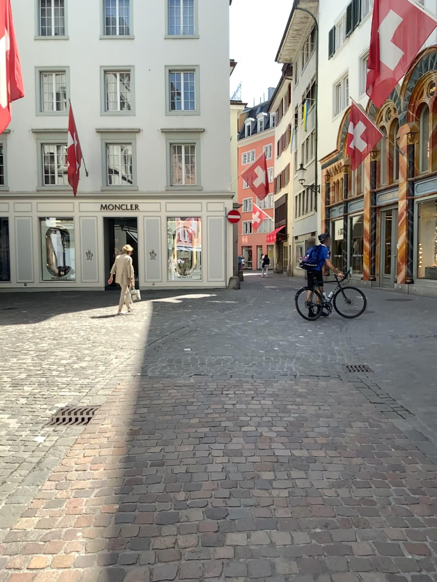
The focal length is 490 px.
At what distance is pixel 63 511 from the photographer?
268 cm

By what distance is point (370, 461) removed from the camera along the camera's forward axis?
328 centimetres

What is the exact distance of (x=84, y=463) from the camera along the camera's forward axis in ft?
10.7

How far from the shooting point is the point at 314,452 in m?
3.41

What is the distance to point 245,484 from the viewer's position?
294cm

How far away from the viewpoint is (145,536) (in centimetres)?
243

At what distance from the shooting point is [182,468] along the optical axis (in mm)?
3174

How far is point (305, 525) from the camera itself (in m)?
2.51

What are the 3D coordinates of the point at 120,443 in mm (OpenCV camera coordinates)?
(-734, 1146, 3621)

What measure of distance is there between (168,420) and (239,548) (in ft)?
6.03

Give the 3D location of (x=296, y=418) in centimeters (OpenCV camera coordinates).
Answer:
(64, 109, 409)

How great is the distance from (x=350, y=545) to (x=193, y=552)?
0.75 m

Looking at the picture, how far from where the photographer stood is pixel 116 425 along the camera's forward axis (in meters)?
4.00

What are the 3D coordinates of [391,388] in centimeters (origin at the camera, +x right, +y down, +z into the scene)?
(173, 100, 490)
